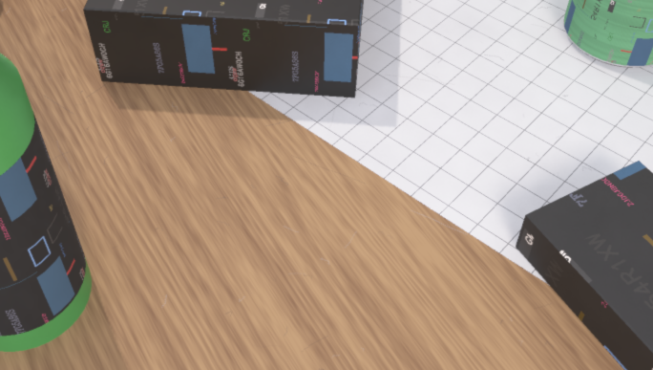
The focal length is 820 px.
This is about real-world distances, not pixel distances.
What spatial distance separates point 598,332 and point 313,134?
19.2 centimetres

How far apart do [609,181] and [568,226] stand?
4.0cm

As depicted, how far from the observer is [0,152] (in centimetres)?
30.7

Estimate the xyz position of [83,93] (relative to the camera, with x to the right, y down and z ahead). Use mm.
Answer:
(-152, -57, 508)

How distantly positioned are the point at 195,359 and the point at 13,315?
0.281ft

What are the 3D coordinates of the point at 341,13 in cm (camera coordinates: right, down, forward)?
(0.8, -9.8, 46.9)

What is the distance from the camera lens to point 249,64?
0.492 meters

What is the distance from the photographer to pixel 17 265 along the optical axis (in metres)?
0.348

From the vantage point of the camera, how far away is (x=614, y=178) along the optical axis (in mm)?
430

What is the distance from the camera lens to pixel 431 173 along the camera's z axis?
18.44 inches

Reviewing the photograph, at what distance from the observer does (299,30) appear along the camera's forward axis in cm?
46.9

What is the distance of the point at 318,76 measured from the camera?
1.624ft

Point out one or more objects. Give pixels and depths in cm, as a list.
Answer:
- box (625, 267): 39.4 cm

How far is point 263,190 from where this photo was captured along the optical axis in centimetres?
45.9
